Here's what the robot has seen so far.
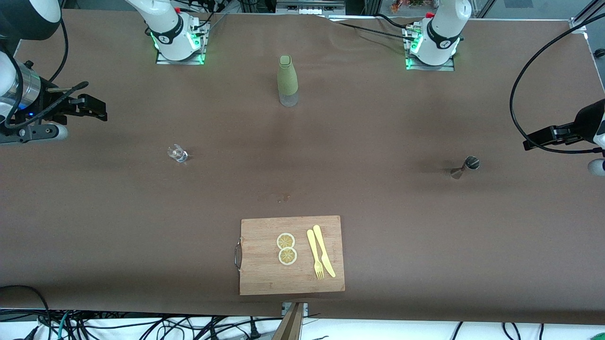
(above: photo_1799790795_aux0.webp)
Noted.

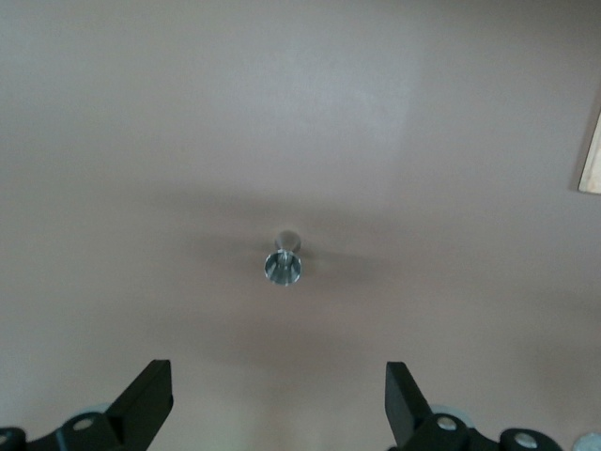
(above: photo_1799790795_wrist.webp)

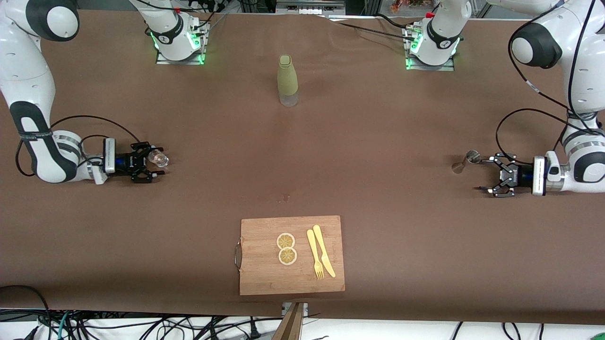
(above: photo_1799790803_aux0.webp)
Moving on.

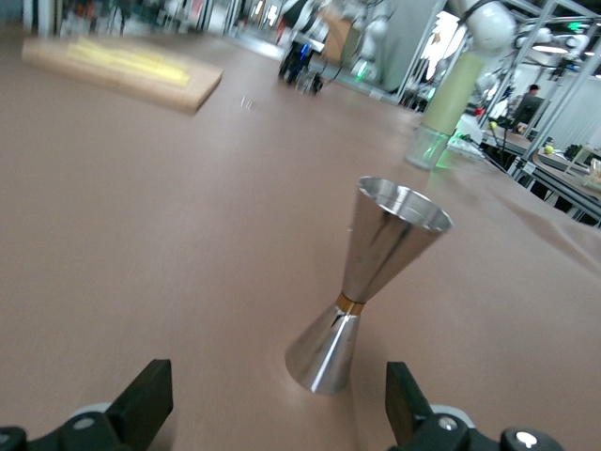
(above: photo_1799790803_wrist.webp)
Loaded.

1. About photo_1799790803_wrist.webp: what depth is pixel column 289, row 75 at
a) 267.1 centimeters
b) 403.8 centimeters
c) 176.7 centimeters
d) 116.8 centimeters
d
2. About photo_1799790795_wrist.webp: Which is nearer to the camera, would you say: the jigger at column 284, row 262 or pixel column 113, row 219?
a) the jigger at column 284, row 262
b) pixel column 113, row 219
a
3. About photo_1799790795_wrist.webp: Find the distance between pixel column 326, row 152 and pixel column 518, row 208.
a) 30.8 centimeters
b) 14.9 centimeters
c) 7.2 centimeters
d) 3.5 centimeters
a
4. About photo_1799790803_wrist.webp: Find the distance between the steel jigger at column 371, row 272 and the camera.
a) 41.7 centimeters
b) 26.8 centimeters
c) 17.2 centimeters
c
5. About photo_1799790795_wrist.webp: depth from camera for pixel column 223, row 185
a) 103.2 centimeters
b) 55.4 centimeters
b
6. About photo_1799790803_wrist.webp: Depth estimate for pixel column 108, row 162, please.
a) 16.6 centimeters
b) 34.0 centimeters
b
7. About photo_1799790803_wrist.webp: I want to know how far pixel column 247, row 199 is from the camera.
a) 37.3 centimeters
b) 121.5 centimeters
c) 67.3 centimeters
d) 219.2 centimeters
a
